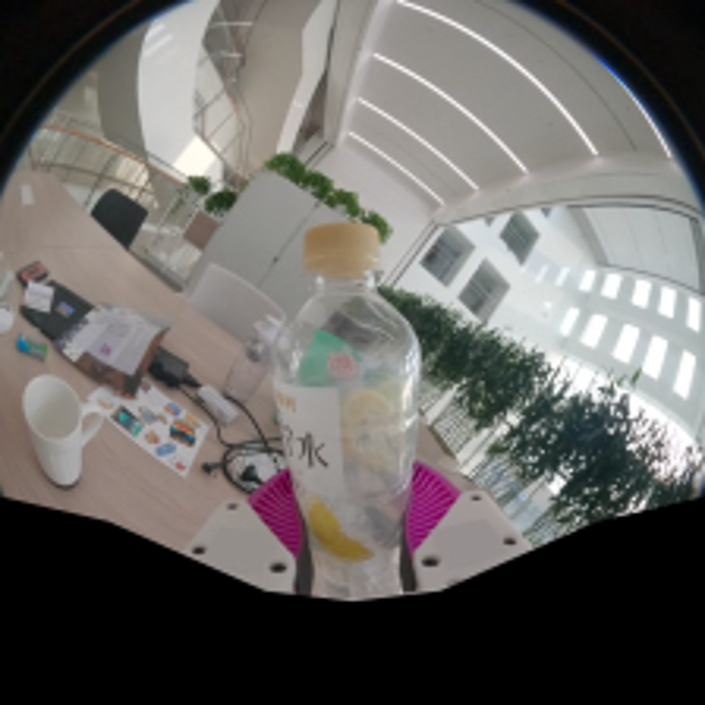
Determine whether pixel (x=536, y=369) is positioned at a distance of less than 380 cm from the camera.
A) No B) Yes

B)

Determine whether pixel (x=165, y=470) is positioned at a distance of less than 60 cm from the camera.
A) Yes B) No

A)

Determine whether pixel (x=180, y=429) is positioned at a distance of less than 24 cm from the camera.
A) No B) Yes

A)

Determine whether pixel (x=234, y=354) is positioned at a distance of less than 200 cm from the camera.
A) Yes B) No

A)

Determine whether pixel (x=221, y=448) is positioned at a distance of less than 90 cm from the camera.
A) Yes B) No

A)

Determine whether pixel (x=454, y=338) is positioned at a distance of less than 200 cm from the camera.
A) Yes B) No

B)

